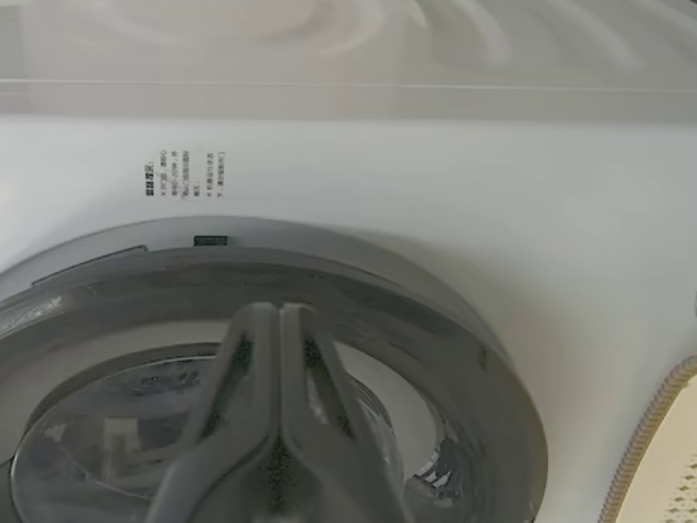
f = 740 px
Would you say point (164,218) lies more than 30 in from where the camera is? no
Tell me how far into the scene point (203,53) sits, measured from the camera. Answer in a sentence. In this image, the depth of point (203,53) is roughly 43.5 cm.
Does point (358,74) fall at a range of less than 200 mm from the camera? no
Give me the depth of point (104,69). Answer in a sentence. The range from the camera to point (104,69) is 40.4 cm.
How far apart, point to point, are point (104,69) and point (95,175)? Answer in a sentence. The 3D distance between point (104,69) and point (95,175) comes to 6.9 cm.
